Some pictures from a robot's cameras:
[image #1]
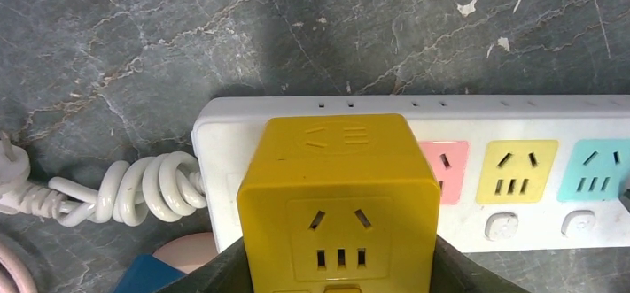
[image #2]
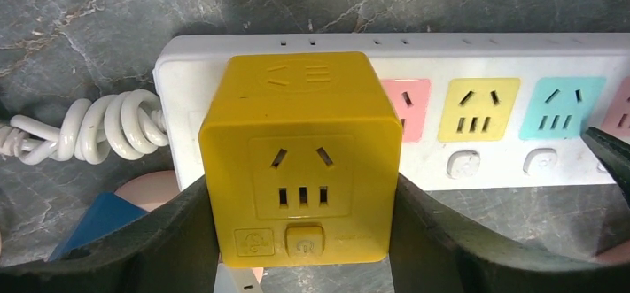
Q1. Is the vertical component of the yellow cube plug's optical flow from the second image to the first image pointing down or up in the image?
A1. Down.

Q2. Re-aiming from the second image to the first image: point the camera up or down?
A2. Up.

